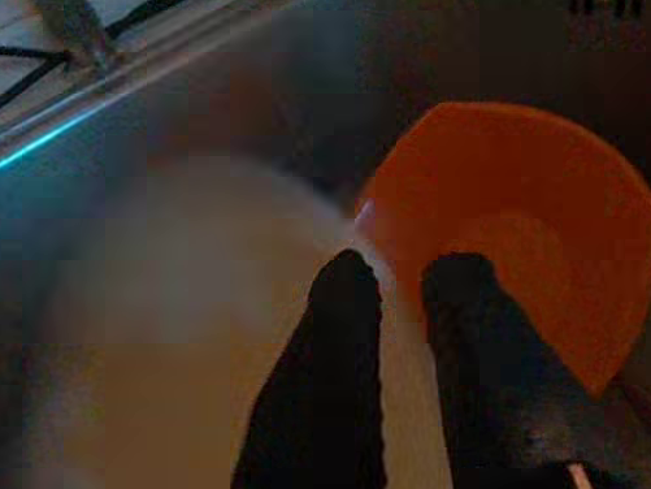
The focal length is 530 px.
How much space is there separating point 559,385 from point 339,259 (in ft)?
0.16

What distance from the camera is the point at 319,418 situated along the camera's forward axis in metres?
0.06

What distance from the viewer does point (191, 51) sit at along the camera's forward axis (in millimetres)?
330

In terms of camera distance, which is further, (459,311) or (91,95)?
(91,95)

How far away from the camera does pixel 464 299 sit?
7.6cm

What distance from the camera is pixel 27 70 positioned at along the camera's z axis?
34.2 cm

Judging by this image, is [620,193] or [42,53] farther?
[42,53]

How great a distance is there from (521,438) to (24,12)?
39.1 cm

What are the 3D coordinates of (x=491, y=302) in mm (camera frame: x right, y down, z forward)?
(24, 8, 74)

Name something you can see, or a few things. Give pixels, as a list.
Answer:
- blurred white plate (187, 319)

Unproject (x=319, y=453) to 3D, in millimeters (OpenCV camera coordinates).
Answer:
(-1, 24, 60)

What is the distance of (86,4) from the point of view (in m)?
0.31

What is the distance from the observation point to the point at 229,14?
35.2 centimetres

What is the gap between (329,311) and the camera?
8.1 cm

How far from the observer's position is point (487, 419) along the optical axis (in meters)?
0.06

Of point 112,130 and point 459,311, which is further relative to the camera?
point 112,130

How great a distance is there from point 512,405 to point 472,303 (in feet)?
0.06

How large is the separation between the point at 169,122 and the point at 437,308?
0.950 feet
